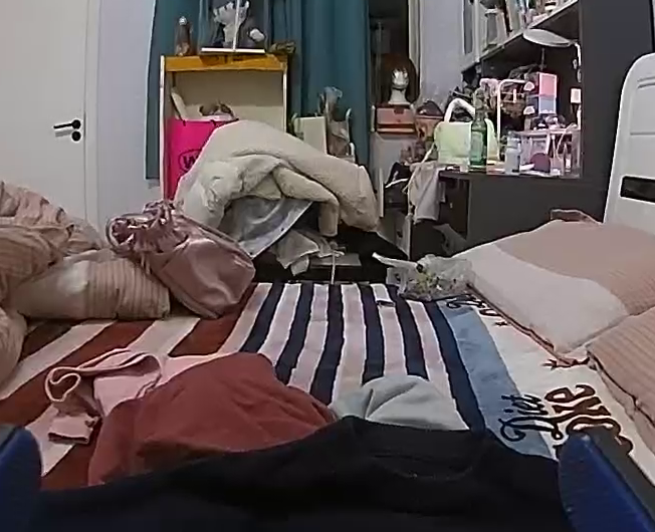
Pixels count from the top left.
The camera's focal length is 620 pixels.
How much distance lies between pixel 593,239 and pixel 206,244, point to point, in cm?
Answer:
85.8 cm.
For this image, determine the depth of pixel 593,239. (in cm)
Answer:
132.2 cm.
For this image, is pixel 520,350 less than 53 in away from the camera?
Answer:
Yep.
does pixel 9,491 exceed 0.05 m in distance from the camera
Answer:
Yep.
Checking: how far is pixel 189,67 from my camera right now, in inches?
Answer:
112.5 in.
